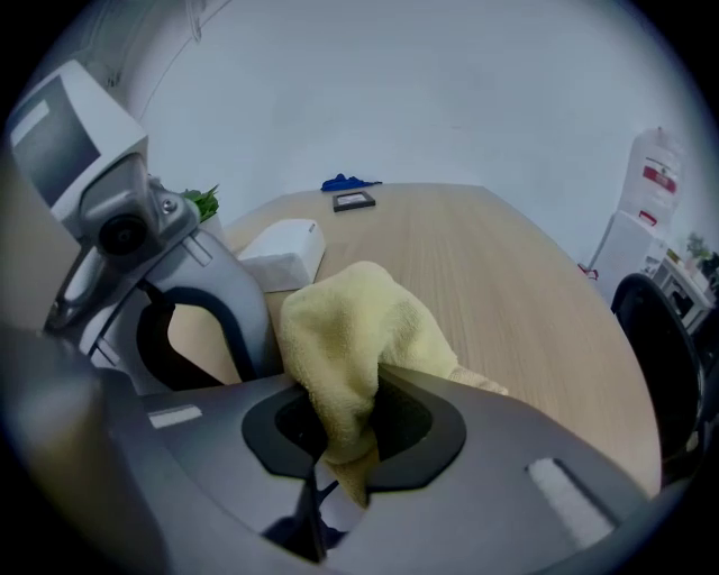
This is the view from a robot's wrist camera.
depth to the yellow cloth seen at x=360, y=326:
8 centimetres
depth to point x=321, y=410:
7 centimetres
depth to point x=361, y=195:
48 centimetres
